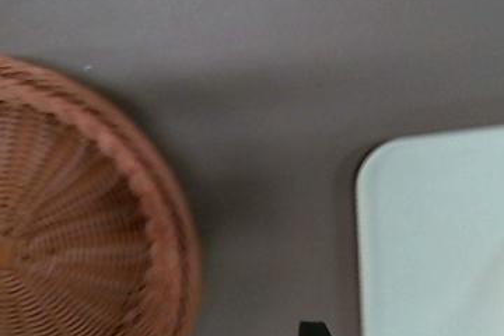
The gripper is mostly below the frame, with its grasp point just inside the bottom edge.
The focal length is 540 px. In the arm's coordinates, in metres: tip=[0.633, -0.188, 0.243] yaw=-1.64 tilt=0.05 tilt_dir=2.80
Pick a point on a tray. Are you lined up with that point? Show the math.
Tray: at (431, 275)
Where the gripper would land: (166, 174)
Gap right in the picture ≈ 0.202 m
Gap up in the picture ≈ -0.096 m
Picture right, in the arm's axes = (cos(yaw), sin(yaw)) = (cos(-1.64), sin(-1.64)) = (-0.069, -0.998)
Picture up, in the arm's axes = (-sin(yaw), cos(yaw)) = (0.998, -0.069)
Move = gap right × picture right + gap up × picture up = 0.202 × (-0.069, -0.998) + (-0.096) × (0.998, -0.069) = (-0.110, -0.195) m
New position = tip + move = (0.633, -0.188) + (-0.110, -0.195) = (0.523, -0.383) m
Distance to move = √((-0.110)² + (-0.195)²) = 0.224 m
Lined up (within 0.02 m)? 0.224 ≥ 0.02, so no
